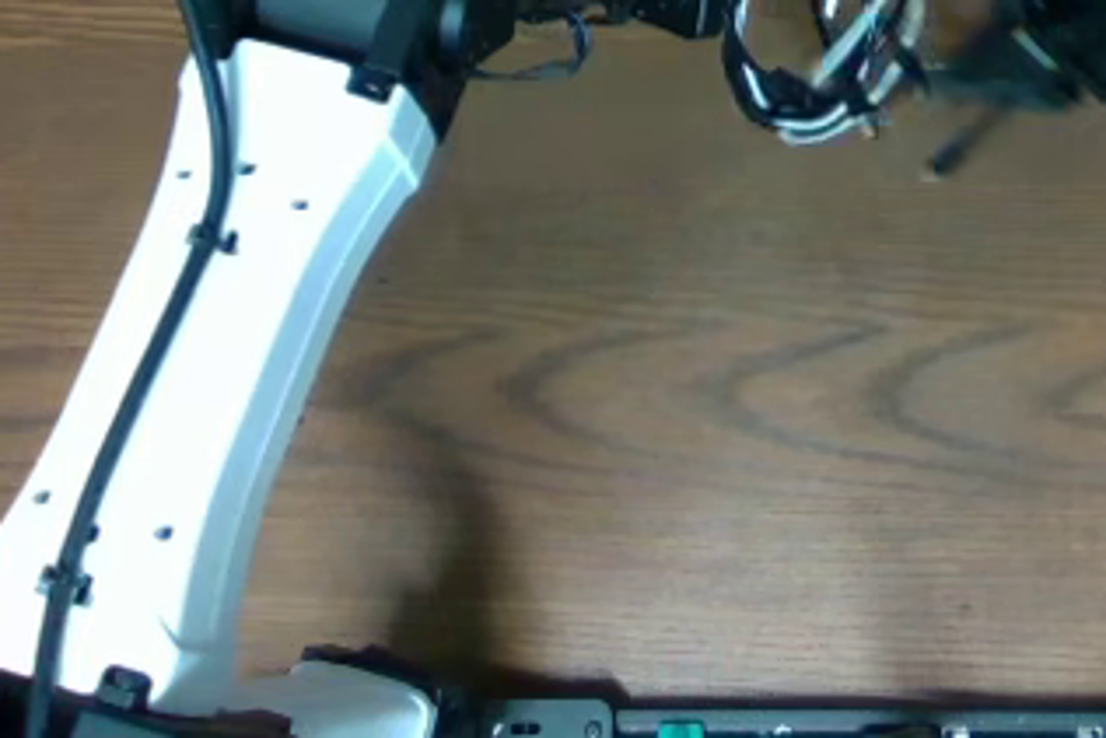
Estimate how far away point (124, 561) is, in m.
0.41
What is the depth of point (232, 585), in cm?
43.9
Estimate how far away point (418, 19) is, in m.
0.46
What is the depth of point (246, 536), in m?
0.45
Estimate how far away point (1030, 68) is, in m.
0.81
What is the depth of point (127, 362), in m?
0.42
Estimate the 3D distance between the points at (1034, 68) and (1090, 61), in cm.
2.8
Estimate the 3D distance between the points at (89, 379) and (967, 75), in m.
0.53
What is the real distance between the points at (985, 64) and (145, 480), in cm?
52.7
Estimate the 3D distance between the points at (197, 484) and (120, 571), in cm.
2.7
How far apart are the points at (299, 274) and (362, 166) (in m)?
0.04
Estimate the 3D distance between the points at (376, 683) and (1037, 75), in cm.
42.7
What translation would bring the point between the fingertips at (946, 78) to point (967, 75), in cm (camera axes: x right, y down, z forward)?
0.8, -0.1, -3.0
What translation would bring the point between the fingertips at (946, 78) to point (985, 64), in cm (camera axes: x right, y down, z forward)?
1.5, -0.5, -5.0
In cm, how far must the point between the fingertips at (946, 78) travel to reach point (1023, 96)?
6.3
